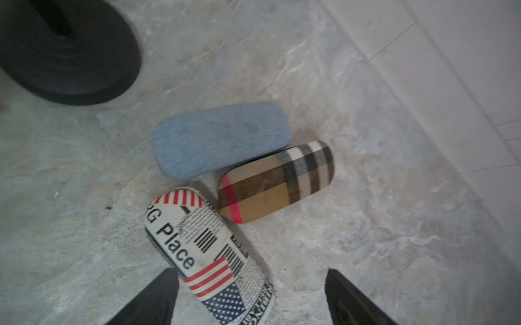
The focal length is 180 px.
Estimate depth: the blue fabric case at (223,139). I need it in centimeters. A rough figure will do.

19 cm

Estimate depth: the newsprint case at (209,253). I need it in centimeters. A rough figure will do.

17 cm

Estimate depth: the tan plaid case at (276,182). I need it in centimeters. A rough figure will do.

20 cm

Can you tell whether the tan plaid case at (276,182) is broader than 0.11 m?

no

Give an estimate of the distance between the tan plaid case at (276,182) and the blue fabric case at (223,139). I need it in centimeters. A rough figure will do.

7 cm

